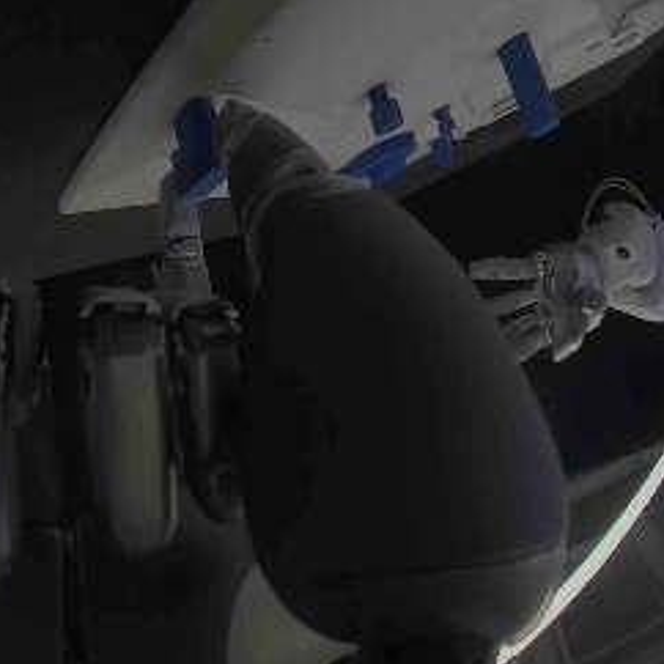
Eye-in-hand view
1. Answer this for the image: the surface at column 273, row 17 closer to the camera than the surface at column 396, row 75?
(A) No (B) Yes
B
2. Measure how far the surface at column 67, row 4 and the surface at column 105, row 89 are from each other. Roughly is fine.
4 cm
3. Checking: how far is the surface at column 67, row 190 from my camera right now?
(A) 13 cm (B) 24 cm
A
4. depth of the surface at column 67, row 4
(A) 3 cm (B) 12 cm (C) 6 cm
C
5. Is the separation between the surface at column 399, row 45 and the camera under 5 cm?
(A) Yes (B) No
B
